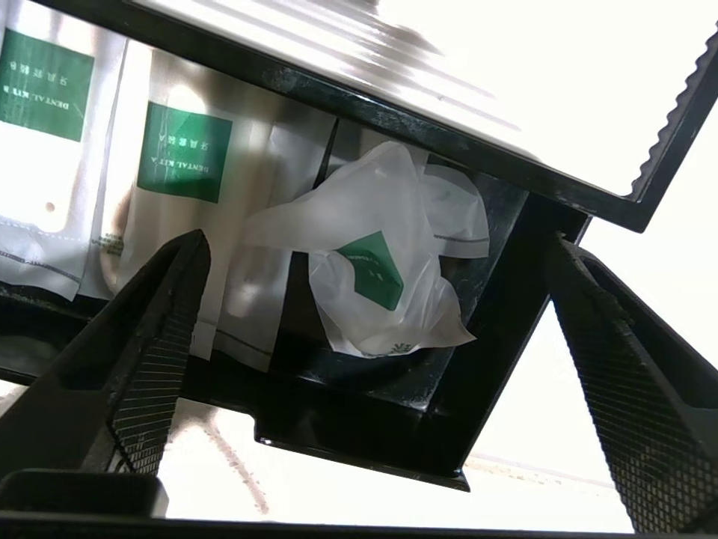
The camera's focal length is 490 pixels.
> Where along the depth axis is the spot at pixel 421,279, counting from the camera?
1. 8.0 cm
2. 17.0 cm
2
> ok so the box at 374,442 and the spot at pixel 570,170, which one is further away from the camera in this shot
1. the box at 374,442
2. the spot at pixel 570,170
1
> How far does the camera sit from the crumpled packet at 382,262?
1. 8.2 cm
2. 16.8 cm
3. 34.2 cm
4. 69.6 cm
2
